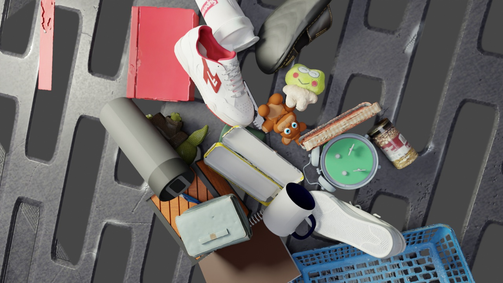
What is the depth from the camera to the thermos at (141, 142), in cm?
73.8
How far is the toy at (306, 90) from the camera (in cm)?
80.6
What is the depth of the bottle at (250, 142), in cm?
82.8
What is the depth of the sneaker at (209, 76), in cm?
76.9
